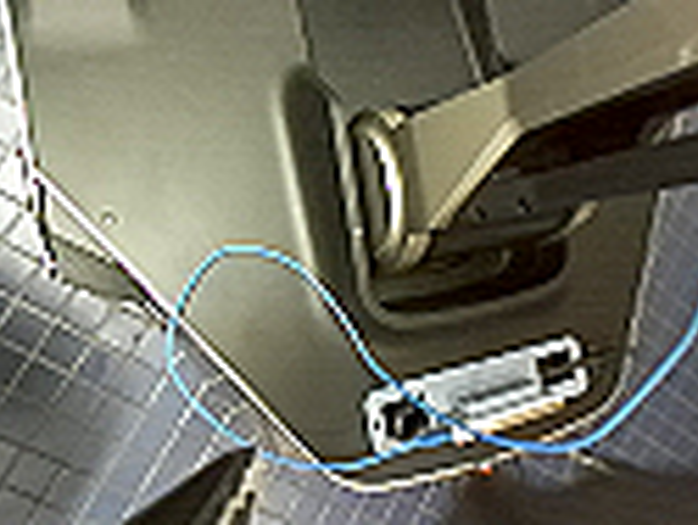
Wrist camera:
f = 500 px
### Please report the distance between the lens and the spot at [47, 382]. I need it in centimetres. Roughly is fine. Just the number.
59

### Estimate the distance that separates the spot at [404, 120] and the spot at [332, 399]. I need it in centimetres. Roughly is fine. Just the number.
22

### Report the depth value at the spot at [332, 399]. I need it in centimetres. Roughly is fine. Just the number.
40

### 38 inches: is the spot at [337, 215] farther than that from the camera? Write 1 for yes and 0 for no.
0

